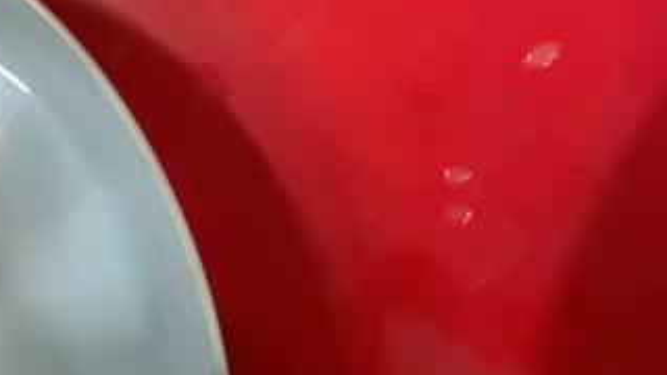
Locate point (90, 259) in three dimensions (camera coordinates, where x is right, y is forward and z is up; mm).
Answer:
(-41, 109, -12)

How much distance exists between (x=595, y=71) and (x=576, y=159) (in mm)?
13

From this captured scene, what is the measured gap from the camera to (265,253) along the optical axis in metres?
0.111

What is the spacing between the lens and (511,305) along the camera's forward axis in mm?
107

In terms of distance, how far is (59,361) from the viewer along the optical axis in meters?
0.110

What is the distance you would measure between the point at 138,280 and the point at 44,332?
0.066 feet

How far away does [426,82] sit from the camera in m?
0.109

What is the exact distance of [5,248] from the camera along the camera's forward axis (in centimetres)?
11.1

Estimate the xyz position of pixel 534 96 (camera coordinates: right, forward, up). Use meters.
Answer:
(0.030, 0.108, 0.014)

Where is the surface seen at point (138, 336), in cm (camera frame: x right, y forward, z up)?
(-3.2, 10.8, -2.5)

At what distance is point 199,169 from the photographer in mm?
112

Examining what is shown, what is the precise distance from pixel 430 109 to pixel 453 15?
15 mm

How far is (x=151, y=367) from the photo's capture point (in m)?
0.108

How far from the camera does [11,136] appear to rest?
0.362 feet

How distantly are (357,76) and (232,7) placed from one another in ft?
0.080

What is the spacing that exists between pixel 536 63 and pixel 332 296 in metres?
0.048

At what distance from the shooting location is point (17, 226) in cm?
11.1
